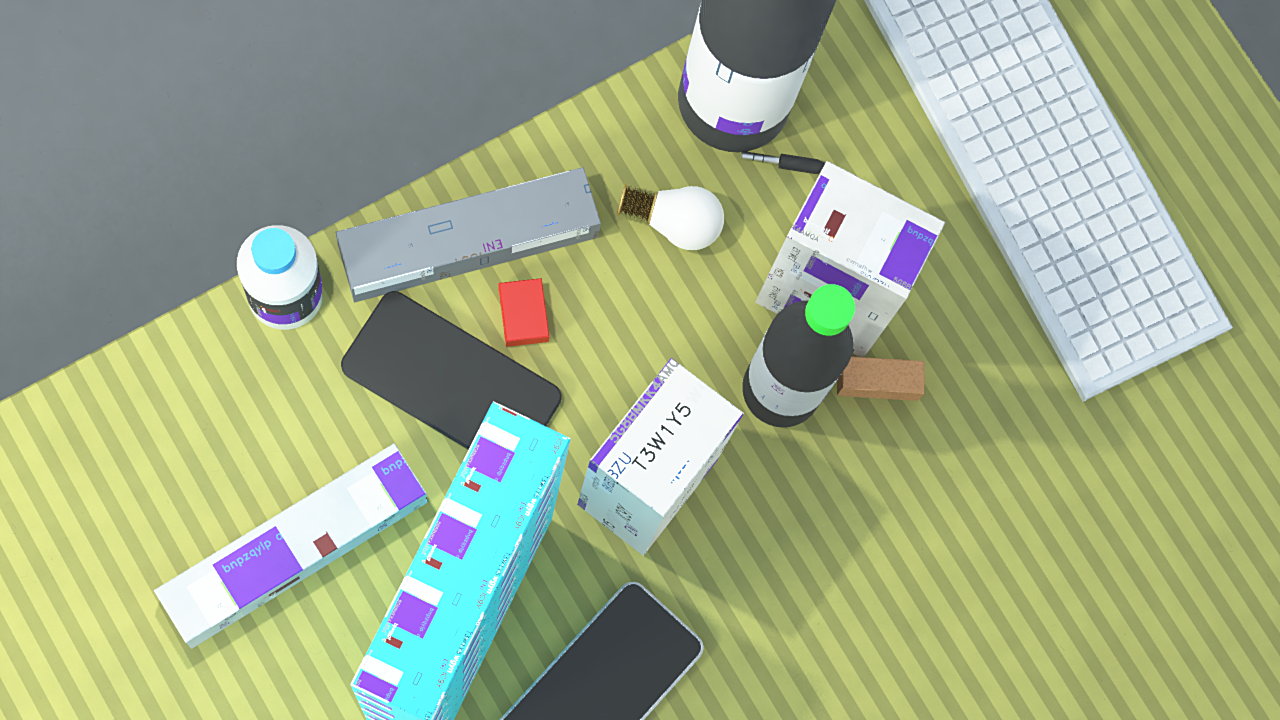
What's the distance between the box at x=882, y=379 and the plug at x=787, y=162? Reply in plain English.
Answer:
My estimate is 0.18 m.
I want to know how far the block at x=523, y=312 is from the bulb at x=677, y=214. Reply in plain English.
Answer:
That's roughly 0.14 m.
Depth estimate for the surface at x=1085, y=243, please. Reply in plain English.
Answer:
The camera is 1.70 m from the surface at x=1085, y=243.
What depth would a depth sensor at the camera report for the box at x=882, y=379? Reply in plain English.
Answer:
The depth is 1.65 m.
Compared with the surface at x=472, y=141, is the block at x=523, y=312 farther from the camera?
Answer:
no
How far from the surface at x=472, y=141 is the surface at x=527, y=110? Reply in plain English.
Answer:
Estimated: 0.07 m.
